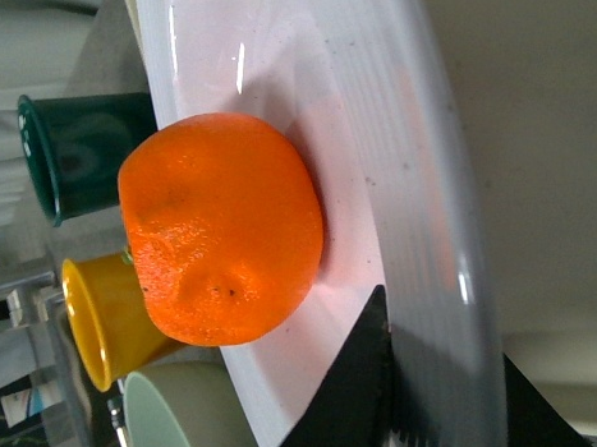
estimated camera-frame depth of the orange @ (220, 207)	14.0 centimetres
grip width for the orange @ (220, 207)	5.5 centimetres
